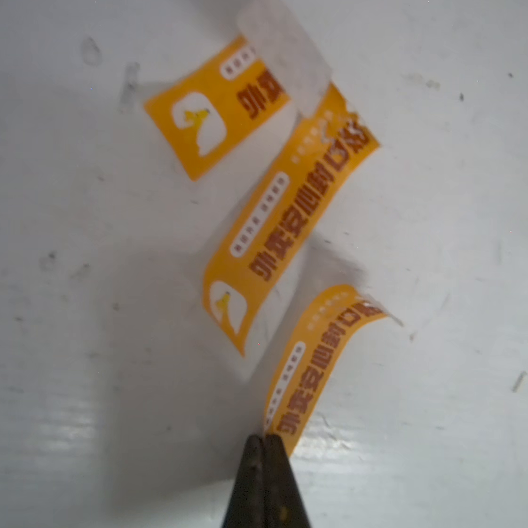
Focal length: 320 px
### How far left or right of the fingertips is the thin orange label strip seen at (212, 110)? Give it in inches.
0.5 in to the left, more or less.

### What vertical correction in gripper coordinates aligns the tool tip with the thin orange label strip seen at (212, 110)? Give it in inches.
Shift 3.4 in up.

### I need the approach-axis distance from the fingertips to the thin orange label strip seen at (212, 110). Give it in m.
That'd be 0.028 m.

